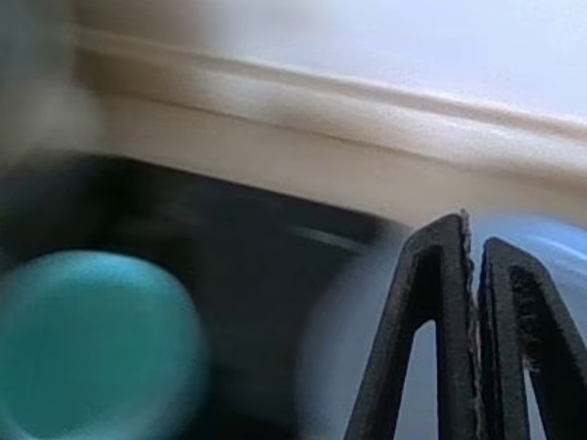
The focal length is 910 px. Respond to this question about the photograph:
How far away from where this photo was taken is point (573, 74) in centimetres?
49.1

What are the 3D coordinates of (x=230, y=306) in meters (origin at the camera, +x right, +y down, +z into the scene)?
(-0.035, 0.051, 0.533)

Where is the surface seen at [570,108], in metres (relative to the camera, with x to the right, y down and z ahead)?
(0.158, -0.063, 0.510)

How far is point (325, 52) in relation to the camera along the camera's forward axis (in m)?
0.551

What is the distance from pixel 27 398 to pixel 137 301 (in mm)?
80

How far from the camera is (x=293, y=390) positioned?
0.498 m

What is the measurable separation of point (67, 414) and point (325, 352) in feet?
0.462

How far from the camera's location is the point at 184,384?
0.483m

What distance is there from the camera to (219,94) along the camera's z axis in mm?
607

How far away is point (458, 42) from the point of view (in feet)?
1.658

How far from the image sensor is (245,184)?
0.578 metres

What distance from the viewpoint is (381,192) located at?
0.563 meters

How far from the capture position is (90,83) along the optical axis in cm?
64.8

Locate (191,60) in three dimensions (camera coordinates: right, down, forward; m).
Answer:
(-0.063, -0.100, 0.598)

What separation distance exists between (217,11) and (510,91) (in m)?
0.180
